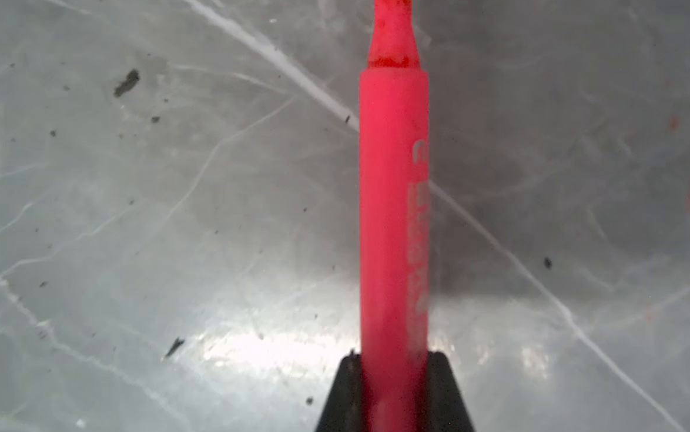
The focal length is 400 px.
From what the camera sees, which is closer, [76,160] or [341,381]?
[341,381]

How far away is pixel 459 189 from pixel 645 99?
0.052 m

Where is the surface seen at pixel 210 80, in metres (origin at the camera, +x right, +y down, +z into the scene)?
(-0.037, -0.037, 0.113)

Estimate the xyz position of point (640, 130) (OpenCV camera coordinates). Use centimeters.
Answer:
(7.7, -2.0, 9.3)

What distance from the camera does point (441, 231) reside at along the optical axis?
11.0cm

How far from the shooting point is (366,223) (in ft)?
0.259

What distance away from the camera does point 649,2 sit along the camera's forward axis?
8.4cm

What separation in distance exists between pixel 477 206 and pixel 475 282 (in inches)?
0.82

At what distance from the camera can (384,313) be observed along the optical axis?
0.265 ft

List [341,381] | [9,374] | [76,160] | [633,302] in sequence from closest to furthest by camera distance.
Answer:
1. [341,381]
2. [633,302]
3. [76,160]
4. [9,374]

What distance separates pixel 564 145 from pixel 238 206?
93 millimetres

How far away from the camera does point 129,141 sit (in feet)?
0.404

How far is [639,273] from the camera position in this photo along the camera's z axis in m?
0.104

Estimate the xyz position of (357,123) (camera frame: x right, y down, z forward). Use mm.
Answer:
(4, -24, 107)

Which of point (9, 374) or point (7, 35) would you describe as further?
point (9, 374)

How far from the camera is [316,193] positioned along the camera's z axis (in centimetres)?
11.6

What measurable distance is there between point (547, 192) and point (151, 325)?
0.127 meters

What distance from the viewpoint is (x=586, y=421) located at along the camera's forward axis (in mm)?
120

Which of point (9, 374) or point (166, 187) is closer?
point (166, 187)

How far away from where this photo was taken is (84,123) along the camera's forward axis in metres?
0.124

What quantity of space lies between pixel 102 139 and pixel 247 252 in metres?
0.053

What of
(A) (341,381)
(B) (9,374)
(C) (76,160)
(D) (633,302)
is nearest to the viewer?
(A) (341,381)

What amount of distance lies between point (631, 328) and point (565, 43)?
0.077 m
